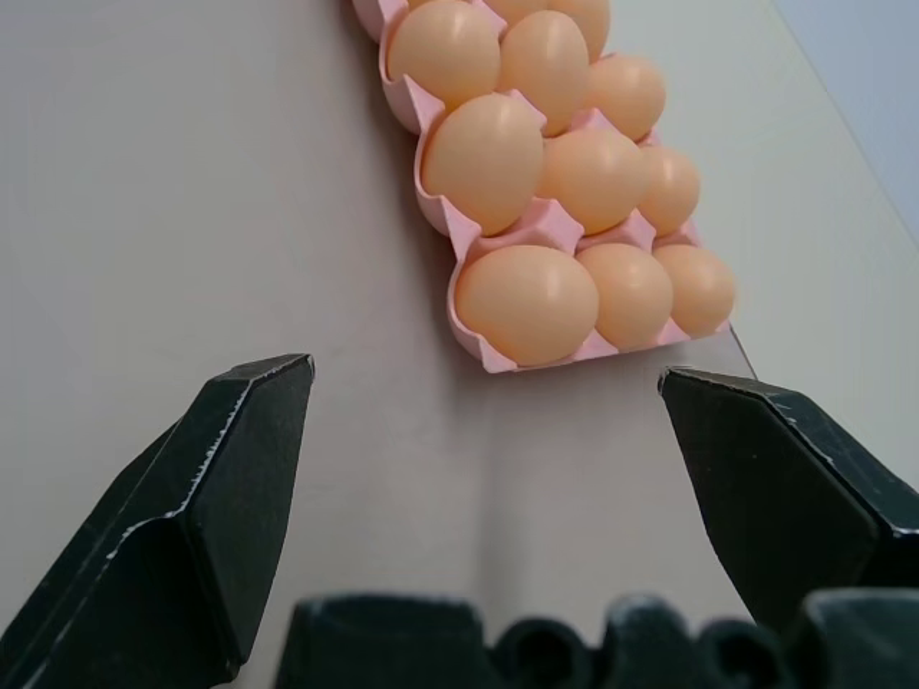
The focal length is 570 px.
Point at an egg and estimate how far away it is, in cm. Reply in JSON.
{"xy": [527, 297], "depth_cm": 17.4}
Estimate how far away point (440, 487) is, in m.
0.172
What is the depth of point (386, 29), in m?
0.199
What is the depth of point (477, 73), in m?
0.191
